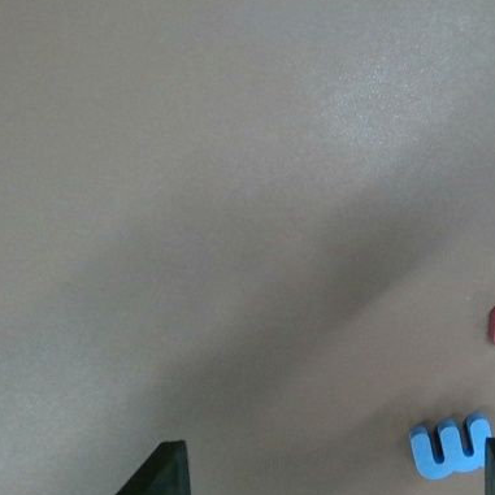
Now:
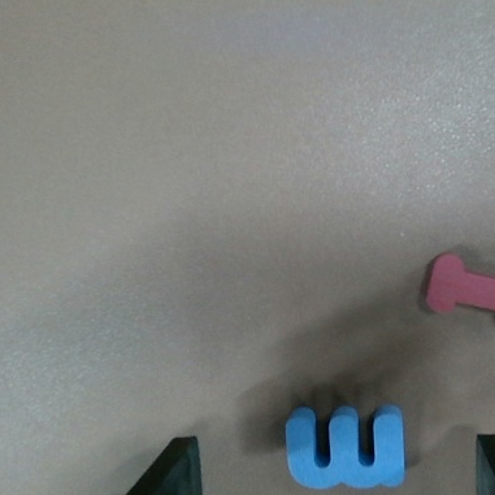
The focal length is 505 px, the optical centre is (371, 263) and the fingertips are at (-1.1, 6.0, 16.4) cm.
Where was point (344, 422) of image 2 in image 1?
[449, 430]
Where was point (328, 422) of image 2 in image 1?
[437, 432]
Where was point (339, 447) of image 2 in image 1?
[449, 447]
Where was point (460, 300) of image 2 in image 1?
out of view
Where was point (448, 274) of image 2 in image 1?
out of view
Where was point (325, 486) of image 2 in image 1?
[443, 476]
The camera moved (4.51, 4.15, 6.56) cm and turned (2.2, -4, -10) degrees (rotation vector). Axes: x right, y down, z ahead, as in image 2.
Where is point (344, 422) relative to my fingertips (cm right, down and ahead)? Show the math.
Match in image 1: (449, 430)
Lens distortion: small
With the camera's turn undone = (449, 430) rotated by (-2.2, 4, 10) degrees = (454, 468)
Disparity in x = 454 - 344 = 110 px
Pixels from centre = 454 - 371 = 83 px
Depth = (focal length × move right - pixels from centre × move ahead) / disparity = (505 × 4.51 - 83 × 6.56) / 110 = (2277.55 - 544.48) / 110 = 1733.07 / 110 = 15.8 cm
Right of the camera = (x - centre x) × depth / focal length = (344 - 371) × 15.8 / 505 = -0.8 cm
Down from the camera = (y - centre y) × depth / focal length = (422 - 263) × 15.8 / 505 = 5.0 cm
From the fingertips = (right, down, depth) - fingertips = (-0.8, 5.0, 15.8) - (-1.1, 6.0, 16.4) = (0.3, -1.0, -0.6) cm
Would closing now pinch that exact spot? maybe
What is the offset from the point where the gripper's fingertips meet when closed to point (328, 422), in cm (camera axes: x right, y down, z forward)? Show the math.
Match in image 1: (437, 432)
Lens distortion: small
With the camera's turn undone = (437, 432) rotated by (-2.2, 4, 10) degrees = (441, 468)
Disparity in x = 441 - 328 = 113 px
Pixels from centre = 441 - 371 = 70 px
Depth = (focal length × move right - pixels from centre × move ahead) / disparity = (505 × 4.51 - 70 × 6.56) / 113 = (2277.55 - 459.2) / 113 = 1818.35 / 113 = 16.1 cm
Right of the camera = (x - centre x) × depth / focal length = (328 - 371) × 16.1 / 505 = -1.4 cm
Down from the camera = (y - centre y) × depth / focal length = (422 - 263) × 16.1 / 505 = 5.1 cm
From the fingertips = (right, down, depth) - fingertips = (-1.4, 5.1, 16.1) - (-1.1, 6.0, 16.4) = (-0.3, -0.9, -0.3) cm
Would closing now pinch that exact spot? yes
